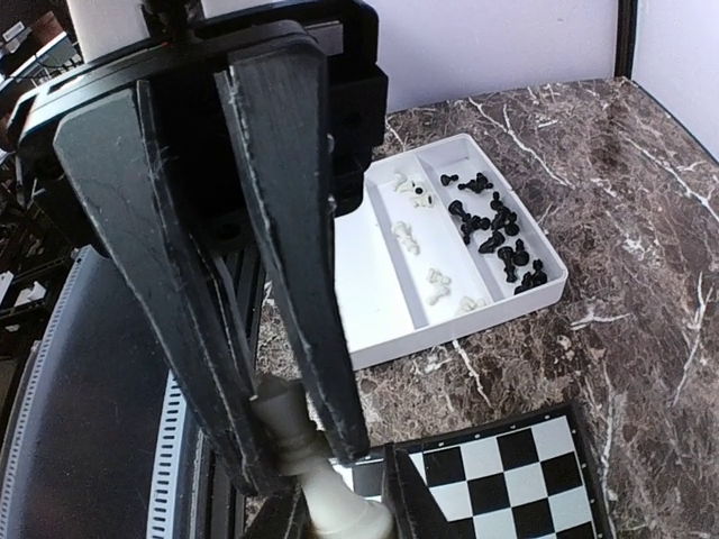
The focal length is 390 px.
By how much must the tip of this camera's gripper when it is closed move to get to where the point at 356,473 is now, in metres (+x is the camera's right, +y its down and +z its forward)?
(0.006, 0.124, 0.210)

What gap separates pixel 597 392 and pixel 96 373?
2.094 ft

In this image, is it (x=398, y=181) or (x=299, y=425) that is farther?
(x=398, y=181)

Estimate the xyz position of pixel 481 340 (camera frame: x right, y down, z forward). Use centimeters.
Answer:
(13.1, 7.0, 36.3)

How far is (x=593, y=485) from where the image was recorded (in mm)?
235

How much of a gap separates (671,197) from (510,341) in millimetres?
323

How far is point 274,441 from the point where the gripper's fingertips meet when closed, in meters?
0.040

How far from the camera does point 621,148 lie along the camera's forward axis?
0.459 m

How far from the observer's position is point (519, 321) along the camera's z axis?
1.190ft

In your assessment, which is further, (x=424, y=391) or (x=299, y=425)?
(x=424, y=391)

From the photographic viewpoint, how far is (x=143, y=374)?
452mm

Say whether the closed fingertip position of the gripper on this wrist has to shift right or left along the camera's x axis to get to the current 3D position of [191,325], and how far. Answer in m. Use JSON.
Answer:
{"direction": "left", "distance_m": 0.025}

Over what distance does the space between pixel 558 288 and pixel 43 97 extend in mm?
393

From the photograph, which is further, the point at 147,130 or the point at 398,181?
the point at 398,181

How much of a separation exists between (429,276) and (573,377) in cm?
18.9

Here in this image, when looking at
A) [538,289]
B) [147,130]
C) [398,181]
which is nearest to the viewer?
[147,130]

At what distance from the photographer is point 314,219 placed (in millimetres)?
62

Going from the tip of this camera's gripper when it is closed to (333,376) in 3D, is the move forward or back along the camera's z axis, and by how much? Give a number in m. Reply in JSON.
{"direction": "back", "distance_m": 0.034}

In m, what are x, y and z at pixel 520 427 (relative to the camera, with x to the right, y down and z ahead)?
(0.146, 0.133, 0.287)

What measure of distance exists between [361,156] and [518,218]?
0.347 meters

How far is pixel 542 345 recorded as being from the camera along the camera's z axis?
340mm

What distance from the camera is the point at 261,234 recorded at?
62mm

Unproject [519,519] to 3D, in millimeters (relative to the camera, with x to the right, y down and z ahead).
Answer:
(135, 197, 241)

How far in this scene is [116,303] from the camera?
55.8cm

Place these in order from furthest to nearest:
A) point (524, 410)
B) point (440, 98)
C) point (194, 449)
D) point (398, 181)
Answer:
point (440, 98), point (398, 181), point (194, 449), point (524, 410)

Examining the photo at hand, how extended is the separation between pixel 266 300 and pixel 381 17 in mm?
511

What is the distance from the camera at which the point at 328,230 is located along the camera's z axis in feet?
0.207
